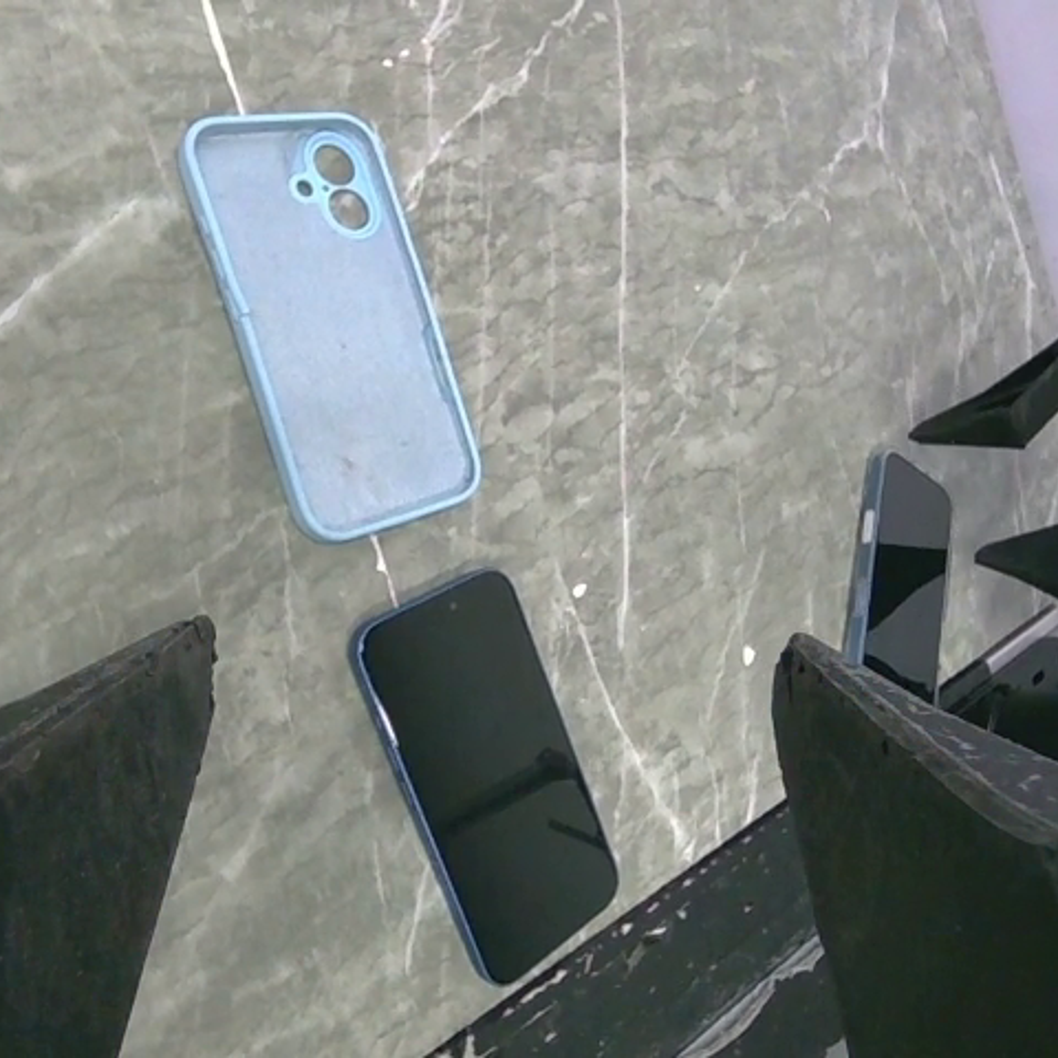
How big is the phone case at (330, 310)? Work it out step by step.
Physical size ≈ 15.4 cm
Edge pixels: (266, 115), (400, 523)
Size in the image = sqrt((400 - 266)^2 + (523 - 115)^2) = 429 px
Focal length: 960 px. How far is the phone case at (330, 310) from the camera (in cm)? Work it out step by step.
Depth = focal length * physical size / size in the image = 960 * 15.4 / 429 = 34.5 cm
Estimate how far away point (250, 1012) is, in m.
0.303
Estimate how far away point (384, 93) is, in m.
0.377
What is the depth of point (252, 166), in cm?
33.8
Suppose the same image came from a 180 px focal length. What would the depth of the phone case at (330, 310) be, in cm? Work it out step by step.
Depth = focal length * physical size / size in the image = 180 * 15.4 / 429 = 6.5 cm
